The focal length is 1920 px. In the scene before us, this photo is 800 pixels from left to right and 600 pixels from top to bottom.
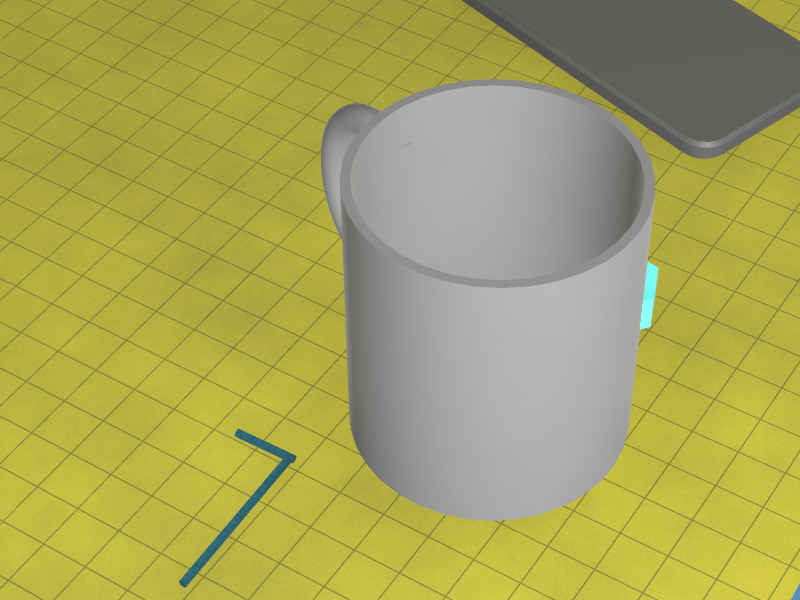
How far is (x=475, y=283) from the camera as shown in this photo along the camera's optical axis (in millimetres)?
512

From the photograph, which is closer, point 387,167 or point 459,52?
point 387,167

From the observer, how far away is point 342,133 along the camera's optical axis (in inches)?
23.41

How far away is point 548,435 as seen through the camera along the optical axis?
0.557 metres

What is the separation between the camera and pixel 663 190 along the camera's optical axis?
27.00 inches

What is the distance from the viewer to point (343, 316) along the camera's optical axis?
64.2cm

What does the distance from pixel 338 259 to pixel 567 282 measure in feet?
0.531

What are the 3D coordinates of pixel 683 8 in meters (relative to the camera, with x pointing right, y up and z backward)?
(0.111, 0.114, -0.749)

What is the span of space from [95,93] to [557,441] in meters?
0.261

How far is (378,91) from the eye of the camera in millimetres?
727

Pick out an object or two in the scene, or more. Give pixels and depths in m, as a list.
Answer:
- hex key [247, 505]: 0.582 m

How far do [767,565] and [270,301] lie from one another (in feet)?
0.620

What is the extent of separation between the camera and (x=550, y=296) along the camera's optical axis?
1.692 ft

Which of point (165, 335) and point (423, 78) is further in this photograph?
point (423, 78)

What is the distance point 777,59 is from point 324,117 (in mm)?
173

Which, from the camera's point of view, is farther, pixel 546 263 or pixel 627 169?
pixel 546 263

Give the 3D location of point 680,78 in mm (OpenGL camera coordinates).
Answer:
(105, 83, -718)

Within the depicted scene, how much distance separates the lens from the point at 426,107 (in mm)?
571
